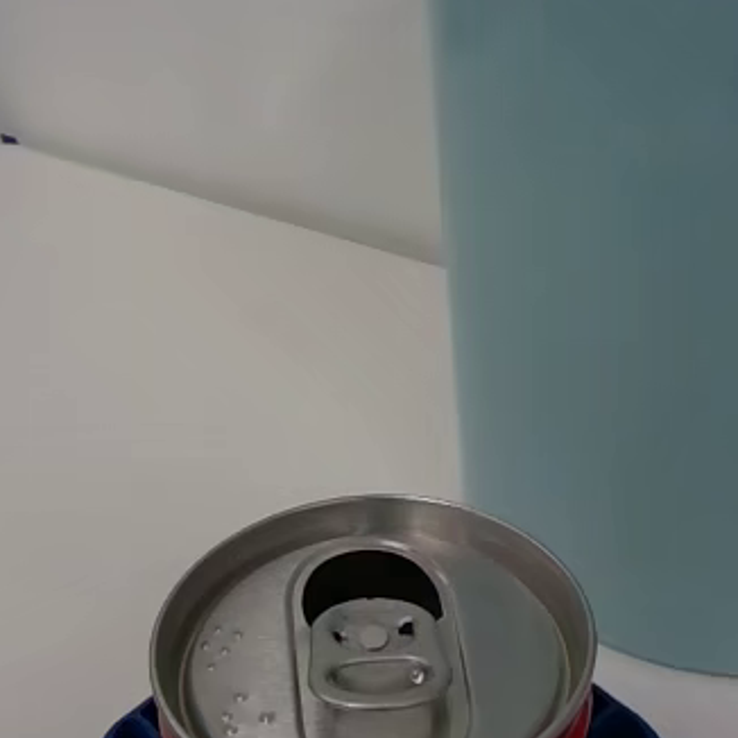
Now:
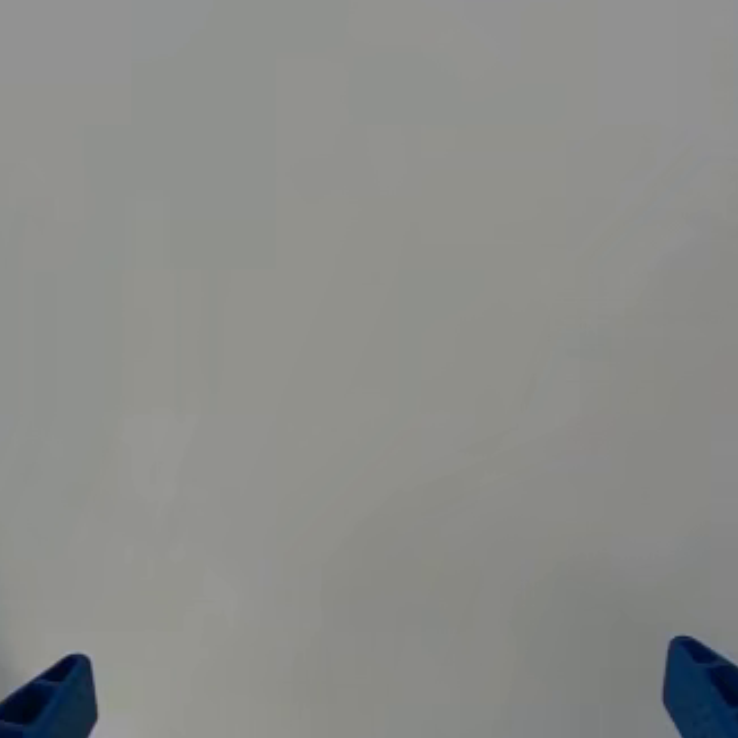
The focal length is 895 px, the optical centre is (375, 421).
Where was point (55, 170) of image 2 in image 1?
out of view
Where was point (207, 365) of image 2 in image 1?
out of view
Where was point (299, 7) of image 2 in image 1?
out of view
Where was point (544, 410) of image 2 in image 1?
out of view
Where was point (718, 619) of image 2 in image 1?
out of view
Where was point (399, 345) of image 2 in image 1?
out of view
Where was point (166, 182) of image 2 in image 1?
out of view
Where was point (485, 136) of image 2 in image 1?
out of view
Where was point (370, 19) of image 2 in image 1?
out of view
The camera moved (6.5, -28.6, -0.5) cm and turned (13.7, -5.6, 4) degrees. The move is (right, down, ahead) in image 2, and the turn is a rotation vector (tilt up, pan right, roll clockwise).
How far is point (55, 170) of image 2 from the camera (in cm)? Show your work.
Same point in image 1: out of view, so can't triangulate
Depth: about 35.6 cm
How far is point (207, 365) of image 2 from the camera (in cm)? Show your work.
Same point in image 1: out of view, so can't triangulate
Depth: about 33.0 cm
